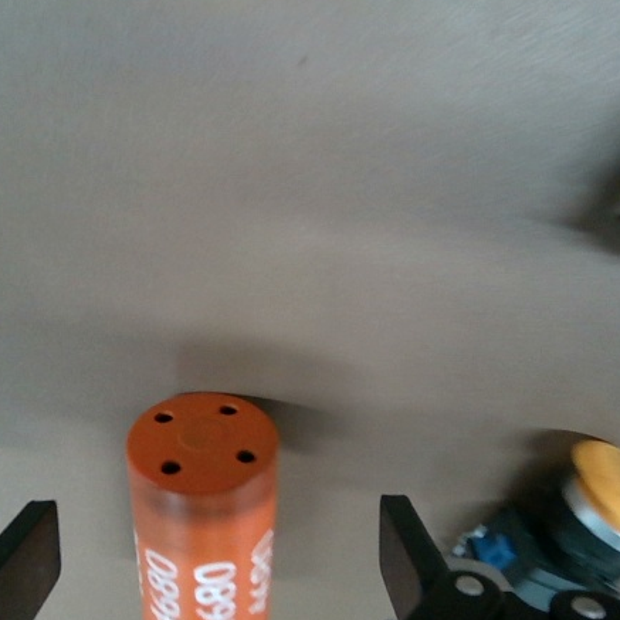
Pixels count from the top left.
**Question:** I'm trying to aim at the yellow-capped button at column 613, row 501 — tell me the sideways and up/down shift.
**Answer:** 11.8 cm right / 0.2 cm up

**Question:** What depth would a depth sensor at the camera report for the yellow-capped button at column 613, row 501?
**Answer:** about 16.4 cm

